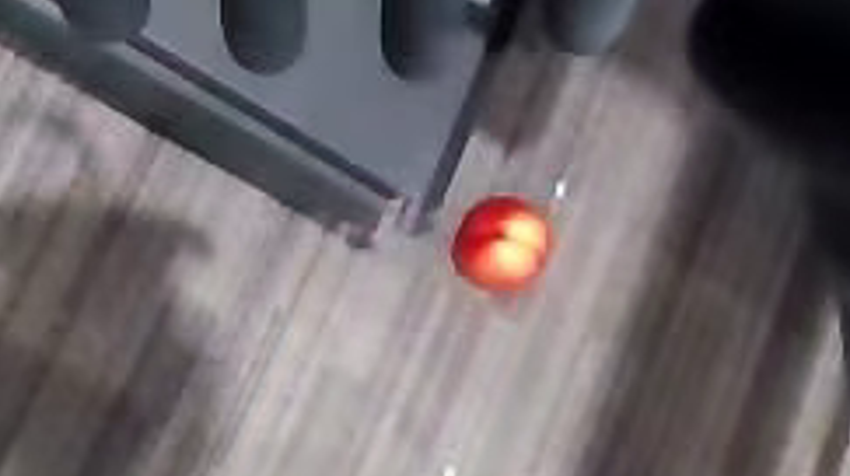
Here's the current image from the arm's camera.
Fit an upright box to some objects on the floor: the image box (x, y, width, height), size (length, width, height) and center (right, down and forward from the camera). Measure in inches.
- red ball: [451, 196, 102, 98]; [2.1, 1.8, 1.8]; [1.7, 0.2, 26.3] in

